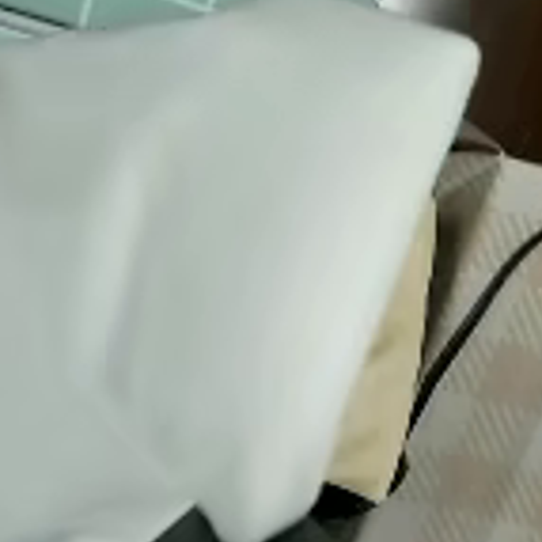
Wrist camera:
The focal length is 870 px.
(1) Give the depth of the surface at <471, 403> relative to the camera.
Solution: About 50.3 centimetres from the camera.
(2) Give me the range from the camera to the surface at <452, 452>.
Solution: Estimated at 50.7 centimetres.
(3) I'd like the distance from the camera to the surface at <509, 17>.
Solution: About 47.7 centimetres.
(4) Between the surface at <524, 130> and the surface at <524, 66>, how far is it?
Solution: Best guess: 3.3 centimetres.
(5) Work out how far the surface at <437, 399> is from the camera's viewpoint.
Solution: Around 49.6 centimetres.
